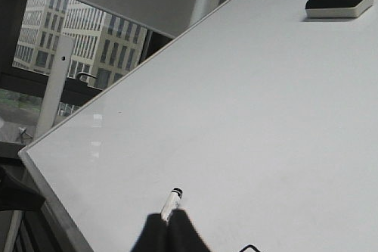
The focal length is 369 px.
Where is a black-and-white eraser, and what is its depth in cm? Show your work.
Location: (339, 3)
Opposite edges: (306, 3), (372, 3)
Size in the image = 372 - 306 = 66 px
Real size ≈ 11.7 cm
Depth = focal length * real size / size in the image = 369 * 11.7 / 66 = 65.4 cm
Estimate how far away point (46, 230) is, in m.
0.704
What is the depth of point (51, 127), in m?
0.925
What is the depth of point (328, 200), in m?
0.388
